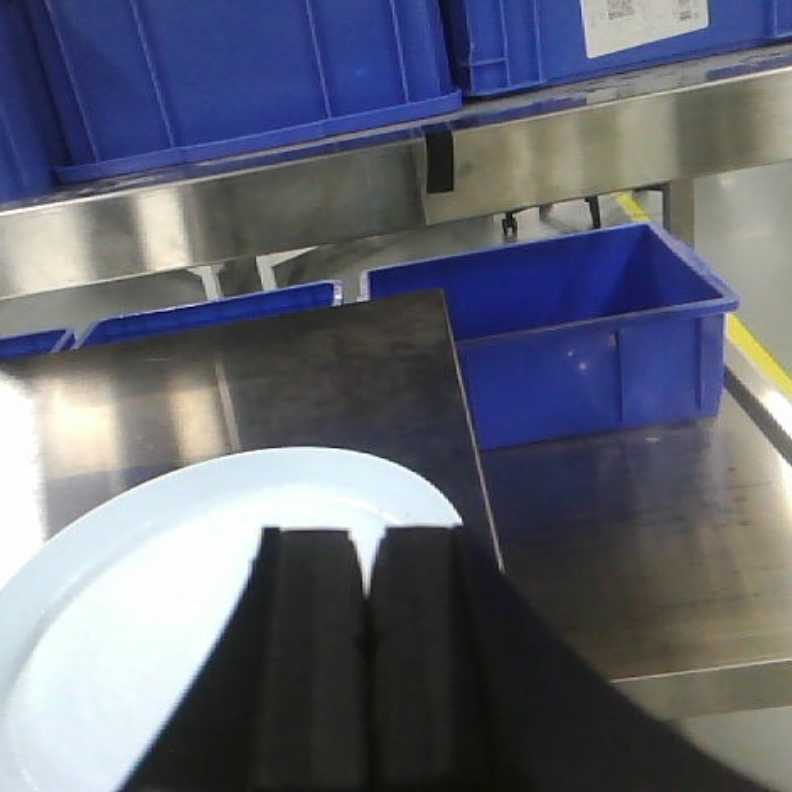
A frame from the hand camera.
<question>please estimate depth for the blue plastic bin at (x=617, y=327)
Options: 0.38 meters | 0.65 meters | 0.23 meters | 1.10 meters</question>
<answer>1.10 meters</answer>
